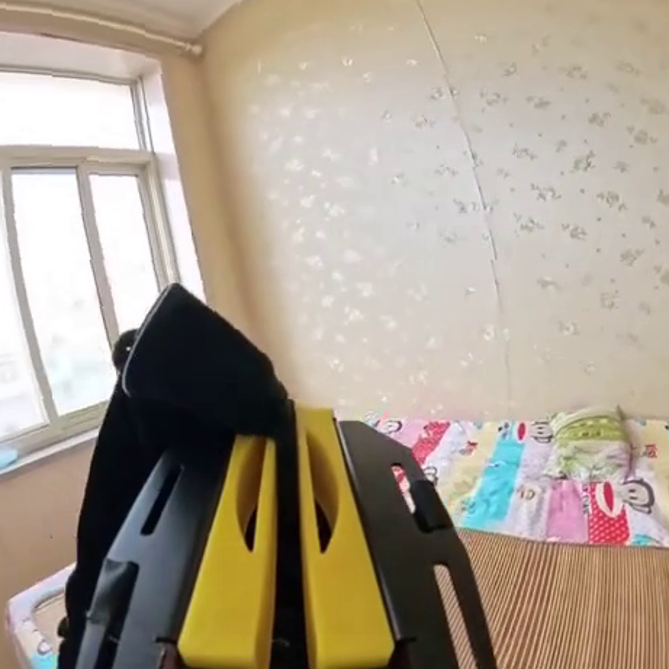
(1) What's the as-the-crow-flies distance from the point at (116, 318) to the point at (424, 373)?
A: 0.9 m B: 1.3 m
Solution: B
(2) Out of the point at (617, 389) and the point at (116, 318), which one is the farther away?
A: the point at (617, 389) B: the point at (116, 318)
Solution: B
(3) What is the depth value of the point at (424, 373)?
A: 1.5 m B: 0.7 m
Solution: A
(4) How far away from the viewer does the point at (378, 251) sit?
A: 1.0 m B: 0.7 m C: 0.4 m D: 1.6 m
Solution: D
